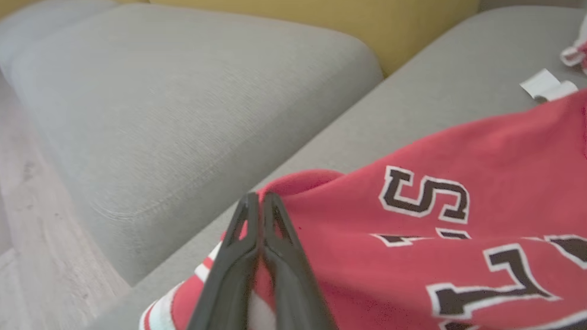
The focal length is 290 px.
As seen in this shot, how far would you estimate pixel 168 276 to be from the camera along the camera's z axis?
0.23m

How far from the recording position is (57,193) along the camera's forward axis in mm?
859

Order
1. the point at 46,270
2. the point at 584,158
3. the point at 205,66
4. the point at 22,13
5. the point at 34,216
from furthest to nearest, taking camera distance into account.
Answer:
the point at 22,13, the point at 34,216, the point at 46,270, the point at 205,66, the point at 584,158

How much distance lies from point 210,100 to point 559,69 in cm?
41.9

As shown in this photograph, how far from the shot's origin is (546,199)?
19.2 cm

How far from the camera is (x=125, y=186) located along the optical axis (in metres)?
0.34

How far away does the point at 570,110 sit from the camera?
0.24 metres

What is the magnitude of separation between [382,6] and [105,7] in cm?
113.9

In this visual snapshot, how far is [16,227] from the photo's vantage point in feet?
2.54

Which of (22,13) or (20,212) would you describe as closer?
(20,212)

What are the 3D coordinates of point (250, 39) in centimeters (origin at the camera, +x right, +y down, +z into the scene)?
(-8.4, -24.2, 56.4)

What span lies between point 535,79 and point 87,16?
131.7cm

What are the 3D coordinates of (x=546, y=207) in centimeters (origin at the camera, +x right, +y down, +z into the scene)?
(15.5, 2.6, 18.8)

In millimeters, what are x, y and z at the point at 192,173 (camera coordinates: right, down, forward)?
(-128, 11, 358)

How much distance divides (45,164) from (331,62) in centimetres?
112.4

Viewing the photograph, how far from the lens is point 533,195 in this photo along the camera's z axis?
0.19 m

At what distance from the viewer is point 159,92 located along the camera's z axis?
0.46 meters

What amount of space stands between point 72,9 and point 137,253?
1412mm

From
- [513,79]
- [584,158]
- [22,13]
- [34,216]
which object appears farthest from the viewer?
[22,13]

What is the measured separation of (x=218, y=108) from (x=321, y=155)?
194 mm

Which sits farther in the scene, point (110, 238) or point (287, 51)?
point (287, 51)

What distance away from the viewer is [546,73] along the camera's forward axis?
312 millimetres
